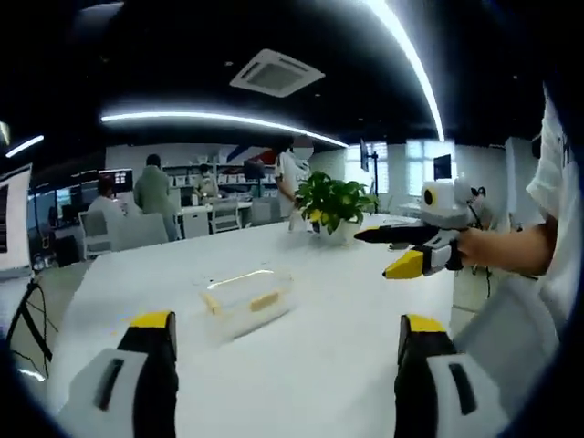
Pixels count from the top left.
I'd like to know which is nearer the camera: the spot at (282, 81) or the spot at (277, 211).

the spot at (282, 81)

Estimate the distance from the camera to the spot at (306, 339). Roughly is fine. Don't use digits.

thirty centimetres

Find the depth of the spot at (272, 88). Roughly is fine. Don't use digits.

two hundred forty-six centimetres

